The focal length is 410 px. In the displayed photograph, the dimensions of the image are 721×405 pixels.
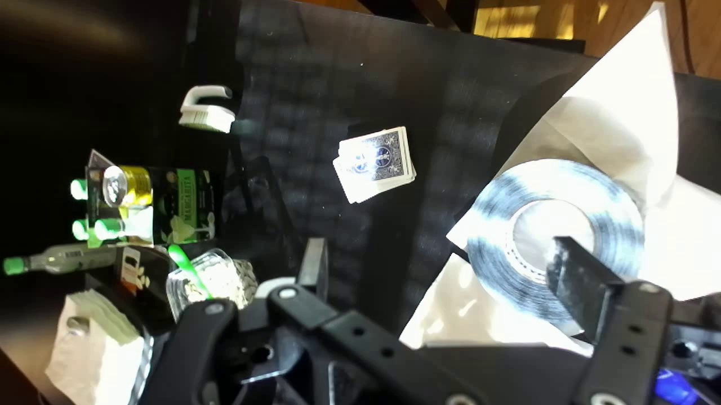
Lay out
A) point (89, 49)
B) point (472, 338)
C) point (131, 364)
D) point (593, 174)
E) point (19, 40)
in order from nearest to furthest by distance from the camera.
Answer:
1. point (593, 174)
2. point (472, 338)
3. point (131, 364)
4. point (89, 49)
5. point (19, 40)

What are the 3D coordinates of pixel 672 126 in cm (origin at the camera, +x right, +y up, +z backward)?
(27.3, 7.0, -36.5)

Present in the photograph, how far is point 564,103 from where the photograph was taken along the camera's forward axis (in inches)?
16.20

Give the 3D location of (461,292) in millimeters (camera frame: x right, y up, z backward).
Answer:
(113, -100, -475)

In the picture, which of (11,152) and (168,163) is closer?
(168,163)

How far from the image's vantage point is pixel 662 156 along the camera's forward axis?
36.8 cm

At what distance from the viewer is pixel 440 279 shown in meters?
0.488

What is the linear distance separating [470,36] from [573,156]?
179mm

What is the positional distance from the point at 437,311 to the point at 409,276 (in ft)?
0.182

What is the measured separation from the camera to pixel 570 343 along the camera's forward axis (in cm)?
42.1

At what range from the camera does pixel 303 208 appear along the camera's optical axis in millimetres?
592

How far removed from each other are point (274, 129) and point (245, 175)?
90 mm

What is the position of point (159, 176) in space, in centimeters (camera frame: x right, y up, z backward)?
(-29.2, 4.2, -59.1)

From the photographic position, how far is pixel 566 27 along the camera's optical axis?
1.096m

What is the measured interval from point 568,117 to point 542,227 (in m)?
0.114

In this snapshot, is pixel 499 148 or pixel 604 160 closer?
pixel 604 160

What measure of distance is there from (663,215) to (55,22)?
115.6 cm

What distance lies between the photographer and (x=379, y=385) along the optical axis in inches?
3.04

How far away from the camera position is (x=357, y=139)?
0.532 metres

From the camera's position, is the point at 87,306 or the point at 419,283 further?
the point at 87,306

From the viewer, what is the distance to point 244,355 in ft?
0.364

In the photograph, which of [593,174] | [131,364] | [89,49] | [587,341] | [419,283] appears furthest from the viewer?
[89,49]

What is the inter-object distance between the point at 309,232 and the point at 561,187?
337mm
